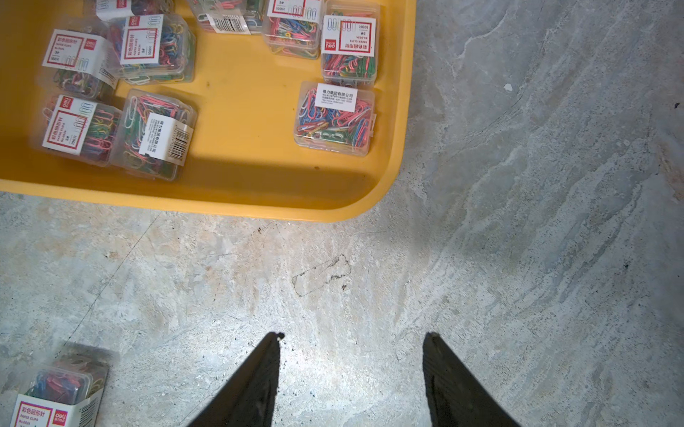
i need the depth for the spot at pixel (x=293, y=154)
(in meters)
Seen from the camera, the spot at pixel (x=293, y=154) lies at a depth of 0.237 meters.
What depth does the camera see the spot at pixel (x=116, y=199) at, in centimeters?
In camera coordinates, the spot at pixel (x=116, y=199) has a depth of 16.1 centimeters.
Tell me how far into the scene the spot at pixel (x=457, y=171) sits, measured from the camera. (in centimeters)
The spot at pixel (x=457, y=171) is at a depth of 23.5 centimeters.
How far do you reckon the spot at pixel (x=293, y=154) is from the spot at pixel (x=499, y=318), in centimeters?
Between the spot at pixel (x=293, y=154) and the spot at pixel (x=499, y=318), the distance is 24.2 centimeters.
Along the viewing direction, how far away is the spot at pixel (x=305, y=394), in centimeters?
Along the camera's viewing axis, the spot at pixel (x=305, y=394) is 21.6 centimeters out.
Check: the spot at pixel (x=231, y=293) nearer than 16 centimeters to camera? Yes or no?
No.
